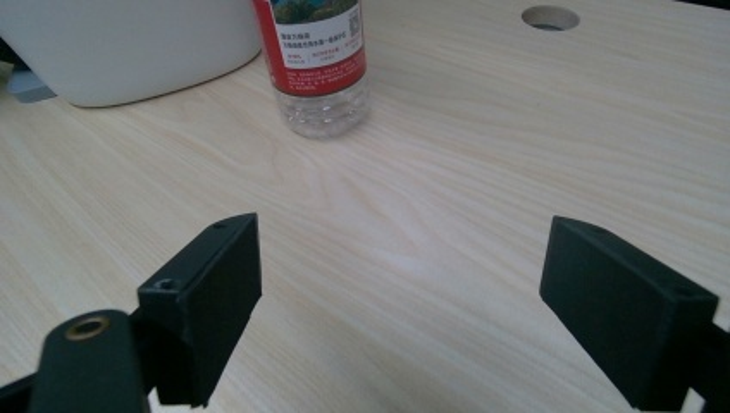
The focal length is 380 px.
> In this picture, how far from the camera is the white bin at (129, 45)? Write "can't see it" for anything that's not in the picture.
262 mm
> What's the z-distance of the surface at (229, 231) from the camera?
84 mm
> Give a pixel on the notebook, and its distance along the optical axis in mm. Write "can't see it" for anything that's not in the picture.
can't see it
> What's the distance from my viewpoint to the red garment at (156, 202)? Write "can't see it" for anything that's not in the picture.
can't see it
